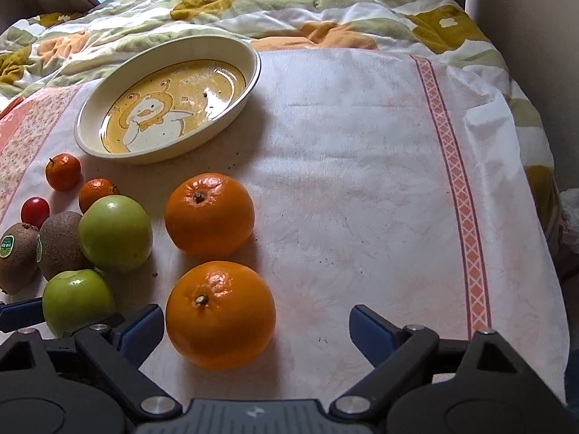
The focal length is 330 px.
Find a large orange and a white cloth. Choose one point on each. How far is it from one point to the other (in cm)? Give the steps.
Large orange: at (221, 311), depth ≈ 16.1 cm
White cloth: at (336, 141), depth ≈ 26.5 cm
Offset in the image plane ≈ 14.3 cm
Depth offset = 26.5 − 16.1 = 10.4 cm
Distance = √(offset in the image plane² + depth offset²) = √(14.3² + 10.4²) = 17.7 cm
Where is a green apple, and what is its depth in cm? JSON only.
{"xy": [77, 297], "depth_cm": 19.0}
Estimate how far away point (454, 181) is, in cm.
22.4
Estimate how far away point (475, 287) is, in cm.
18.2
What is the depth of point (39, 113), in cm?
41.3
